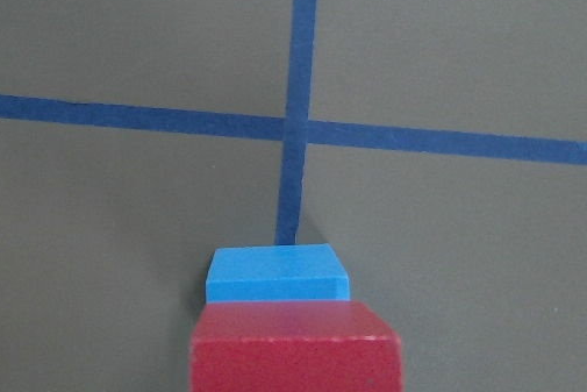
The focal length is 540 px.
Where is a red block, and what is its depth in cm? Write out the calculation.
Position in the image: (287, 369)
Opposite edges: (191, 369), (400, 369)
Size in pixels = 400 - 191 = 209 px
Physical size ≈ 5.0 cm
Depth = focal length × physical size / size in pixels = 540 × 5.0 / 209 = 12.9 cm
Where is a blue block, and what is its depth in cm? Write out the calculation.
Position in the image: (284, 272)
Opposite edges: (208, 274), (345, 271)
Size in pixels = √((345 - 208)² + (274 - 271)²) = 137 px
Physical size ≈ 4.9 cm
Depth = focal length × physical size / size in pixels = 540 × 4.9 / 137 = 19.3 cm
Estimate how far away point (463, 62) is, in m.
0.229
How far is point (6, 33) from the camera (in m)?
0.230
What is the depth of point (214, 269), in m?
0.204
